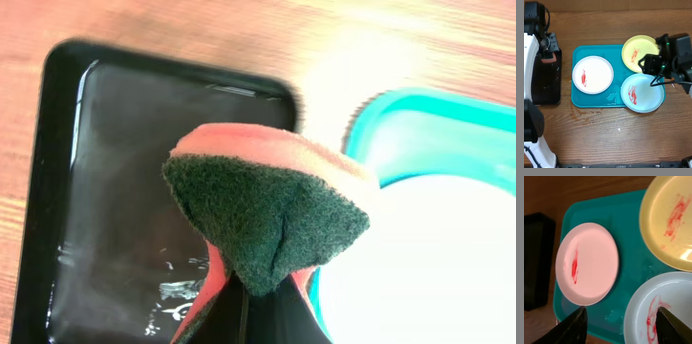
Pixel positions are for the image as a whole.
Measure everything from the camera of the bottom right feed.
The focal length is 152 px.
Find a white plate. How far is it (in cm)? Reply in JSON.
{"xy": [587, 264], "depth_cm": 35.8}
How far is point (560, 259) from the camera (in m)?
0.39
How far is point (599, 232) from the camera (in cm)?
33.9
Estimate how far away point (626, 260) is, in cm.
31.1
